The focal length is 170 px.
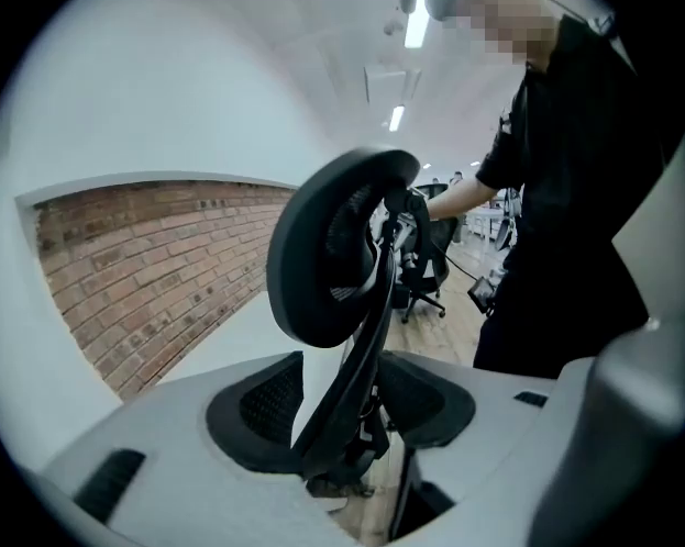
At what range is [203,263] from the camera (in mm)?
667

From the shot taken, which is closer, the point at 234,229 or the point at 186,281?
the point at 186,281

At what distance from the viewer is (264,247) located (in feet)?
3.78

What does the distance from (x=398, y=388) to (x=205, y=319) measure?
89.5 cm

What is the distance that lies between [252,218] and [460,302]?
2170mm

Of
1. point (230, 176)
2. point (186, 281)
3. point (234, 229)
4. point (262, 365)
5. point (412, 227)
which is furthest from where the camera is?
point (234, 229)

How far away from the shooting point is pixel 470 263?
7.862 feet

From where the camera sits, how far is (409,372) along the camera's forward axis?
0.07 metres

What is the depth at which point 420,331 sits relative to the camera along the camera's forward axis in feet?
4.68

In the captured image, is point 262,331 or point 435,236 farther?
point 435,236

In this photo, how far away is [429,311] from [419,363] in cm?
184.9

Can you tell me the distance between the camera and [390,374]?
80 millimetres

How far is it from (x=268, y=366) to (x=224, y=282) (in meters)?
0.93

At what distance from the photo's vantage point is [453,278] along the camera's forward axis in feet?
7.03

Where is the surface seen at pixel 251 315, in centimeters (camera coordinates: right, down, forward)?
(-43.3, 20.3, 71.9)

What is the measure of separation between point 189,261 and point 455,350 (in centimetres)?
181.9

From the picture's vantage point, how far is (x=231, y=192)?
0.84 m

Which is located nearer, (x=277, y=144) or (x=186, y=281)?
(x=186, y=281)

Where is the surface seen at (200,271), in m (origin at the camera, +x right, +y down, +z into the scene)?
(-0.672, -0.006, 0.645)

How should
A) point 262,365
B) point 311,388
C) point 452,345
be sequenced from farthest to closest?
point 452,345 → point 311,388 → point 262,365

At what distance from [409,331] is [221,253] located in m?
1.59

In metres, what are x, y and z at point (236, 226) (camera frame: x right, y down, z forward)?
(-0.645, -0.285, 0.893)

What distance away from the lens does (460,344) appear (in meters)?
1.17
